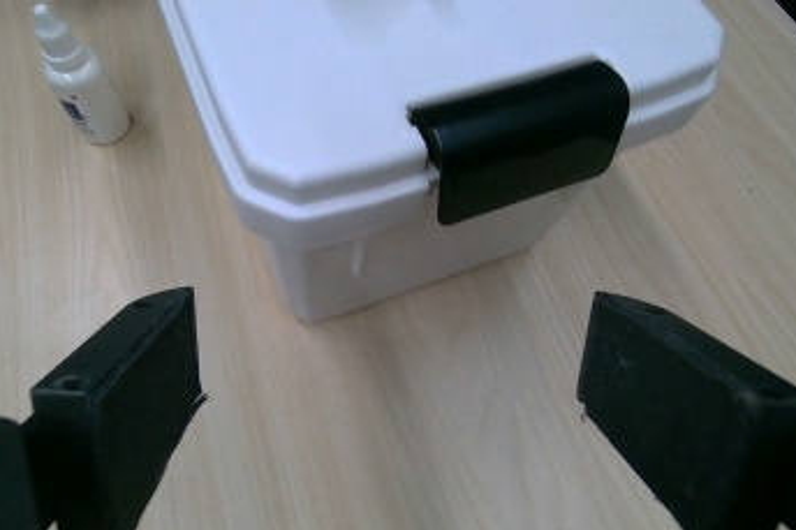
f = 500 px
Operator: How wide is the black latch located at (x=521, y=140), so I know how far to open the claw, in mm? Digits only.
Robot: 36
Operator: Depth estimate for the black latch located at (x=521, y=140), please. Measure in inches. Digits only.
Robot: 5.9
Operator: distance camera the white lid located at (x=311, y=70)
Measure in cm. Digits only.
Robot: 15.4
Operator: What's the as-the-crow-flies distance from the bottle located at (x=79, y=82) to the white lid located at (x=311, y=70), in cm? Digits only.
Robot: 17.8
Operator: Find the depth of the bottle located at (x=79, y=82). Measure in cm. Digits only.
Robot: 26.8
